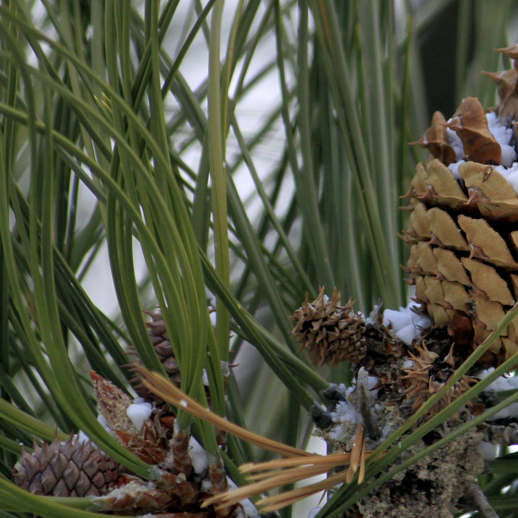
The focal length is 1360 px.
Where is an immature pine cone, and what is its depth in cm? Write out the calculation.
Pixel: (67, 469)
Edge pixels: (15, 469), (119, 469)
Apparent size = 119 − 15 = 104 px
True size ≈ 2.0 cm
Distance from the camera = focal length × true size / apparent size = 1360 × 2.0 / 104 = 26.2 cm
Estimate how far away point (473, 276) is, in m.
0.27
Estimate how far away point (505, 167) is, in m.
0.28
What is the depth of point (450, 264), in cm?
27.5
